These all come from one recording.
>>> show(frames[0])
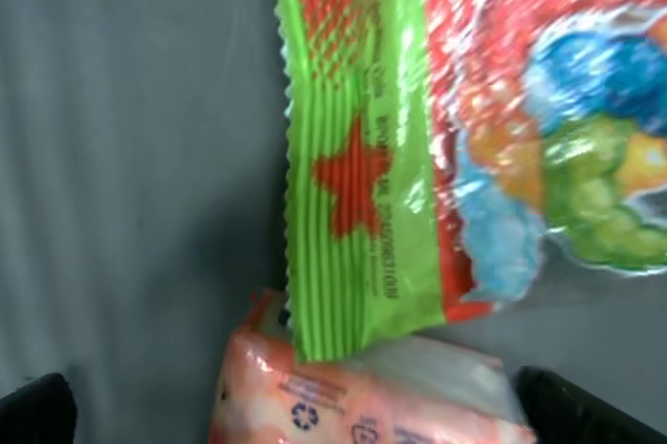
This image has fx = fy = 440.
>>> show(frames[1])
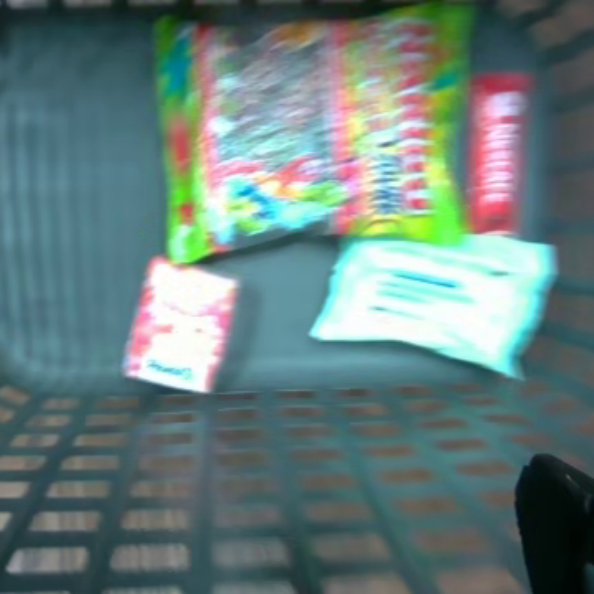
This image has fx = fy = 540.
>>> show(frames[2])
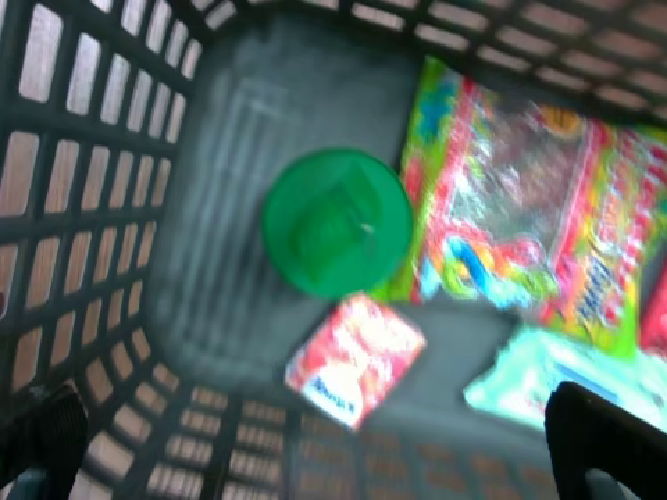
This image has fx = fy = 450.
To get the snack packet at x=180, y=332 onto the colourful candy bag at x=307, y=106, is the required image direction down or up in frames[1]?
up
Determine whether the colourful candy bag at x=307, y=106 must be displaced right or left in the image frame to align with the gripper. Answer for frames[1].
left
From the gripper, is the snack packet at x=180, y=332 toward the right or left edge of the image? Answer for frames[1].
left
